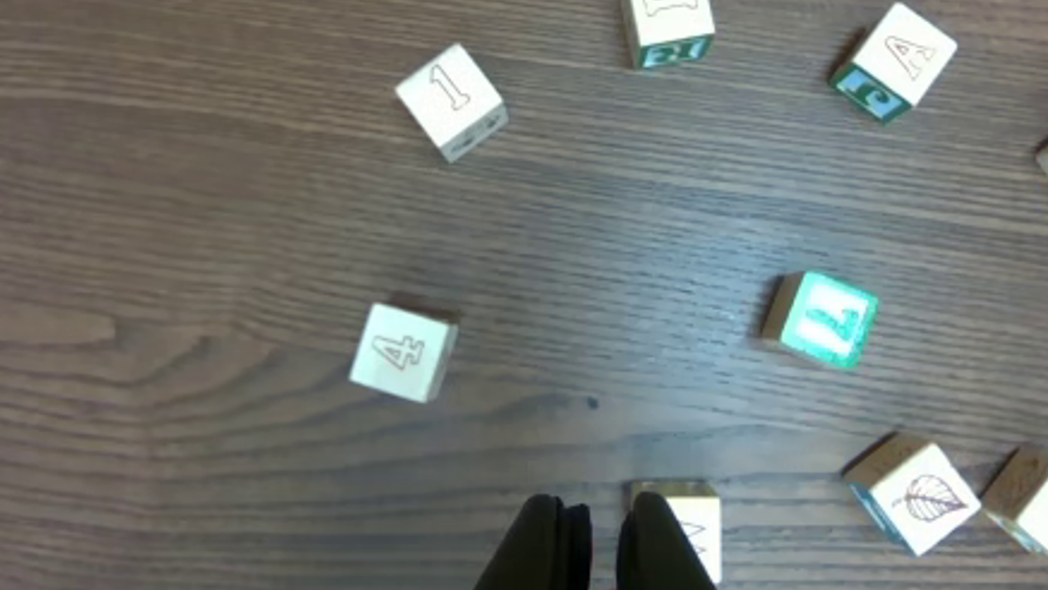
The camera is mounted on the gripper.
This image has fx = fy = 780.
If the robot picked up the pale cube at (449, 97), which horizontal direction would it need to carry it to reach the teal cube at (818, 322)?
right

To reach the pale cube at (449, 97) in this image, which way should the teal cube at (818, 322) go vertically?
up

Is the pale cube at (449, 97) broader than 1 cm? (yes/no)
yes

